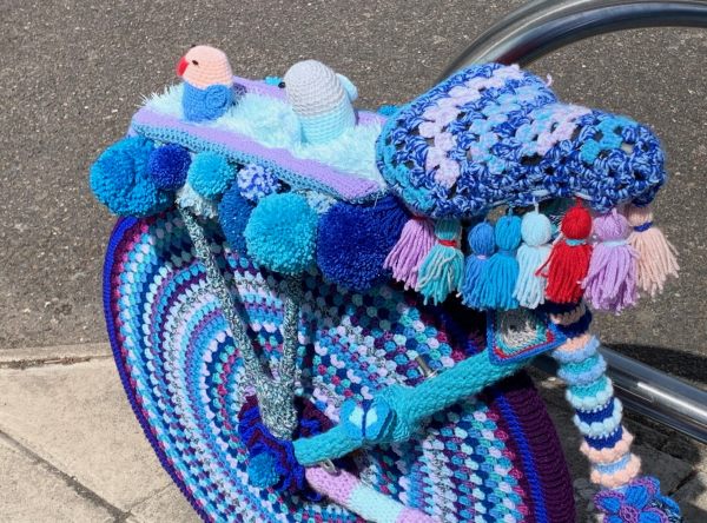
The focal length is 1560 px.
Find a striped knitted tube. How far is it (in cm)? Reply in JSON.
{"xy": [595, 403], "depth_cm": 165.2}
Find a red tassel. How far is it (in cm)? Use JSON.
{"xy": [569, 257], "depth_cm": 151.9}
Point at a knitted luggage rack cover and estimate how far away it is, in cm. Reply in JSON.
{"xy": [272, 140], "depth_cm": 170.6}
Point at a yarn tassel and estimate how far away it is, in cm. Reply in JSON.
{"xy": [612, 265], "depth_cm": 150.0}
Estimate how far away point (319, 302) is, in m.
1.82
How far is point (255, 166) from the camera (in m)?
1.69
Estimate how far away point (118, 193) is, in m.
1.76
